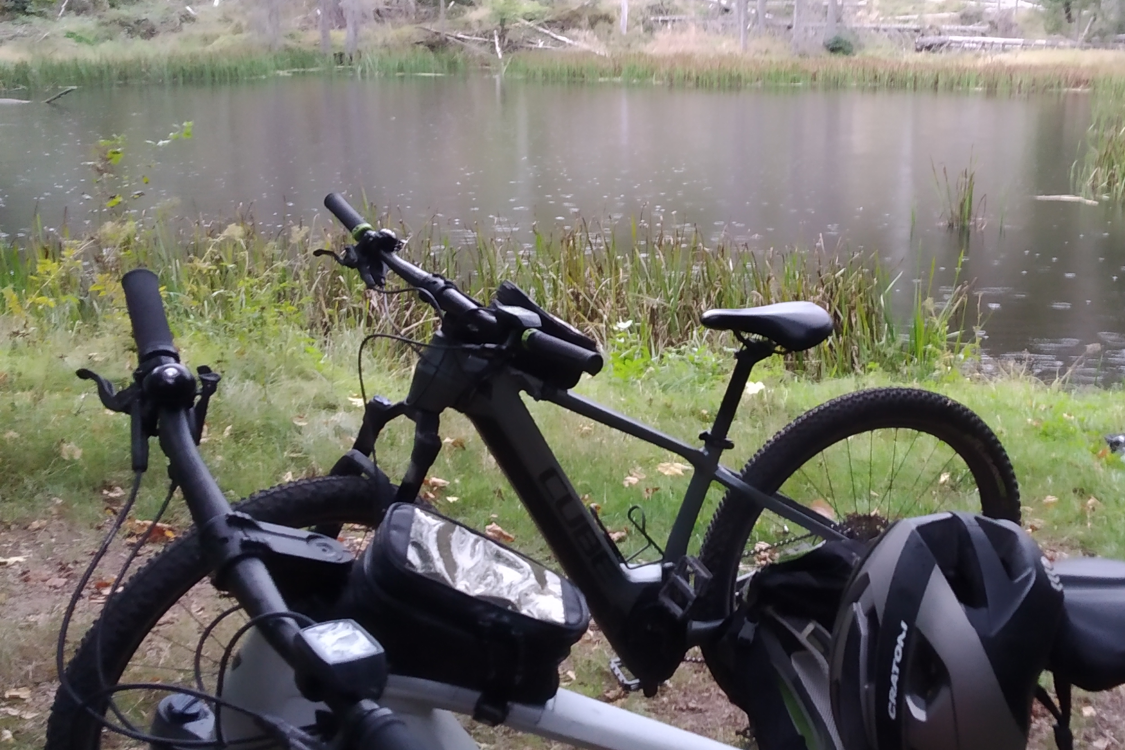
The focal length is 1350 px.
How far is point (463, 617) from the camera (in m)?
1.10
